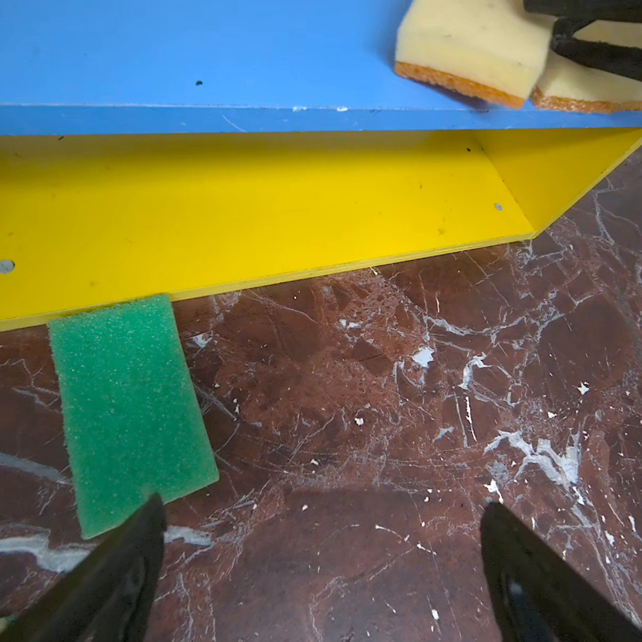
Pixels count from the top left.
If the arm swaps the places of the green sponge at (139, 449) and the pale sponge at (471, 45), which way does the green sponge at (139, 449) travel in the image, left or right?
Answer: Right
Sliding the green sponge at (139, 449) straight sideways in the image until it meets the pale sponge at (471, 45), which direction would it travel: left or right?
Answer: Right
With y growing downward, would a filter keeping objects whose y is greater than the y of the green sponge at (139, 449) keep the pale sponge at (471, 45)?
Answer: No
